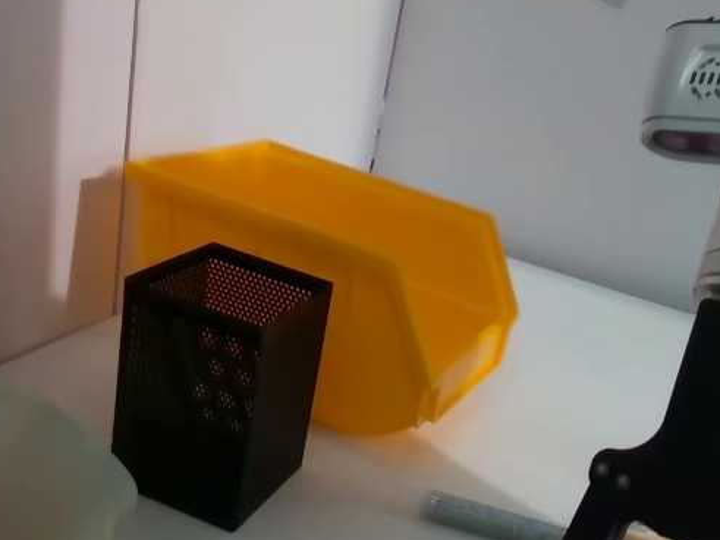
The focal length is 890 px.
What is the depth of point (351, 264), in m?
0.47
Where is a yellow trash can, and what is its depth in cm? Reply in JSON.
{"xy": [282, 190], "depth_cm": 61.7}
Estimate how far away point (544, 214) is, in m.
0.90
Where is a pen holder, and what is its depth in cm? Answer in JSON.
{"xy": [223, 327], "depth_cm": 38.8}
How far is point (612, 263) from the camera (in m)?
0.89
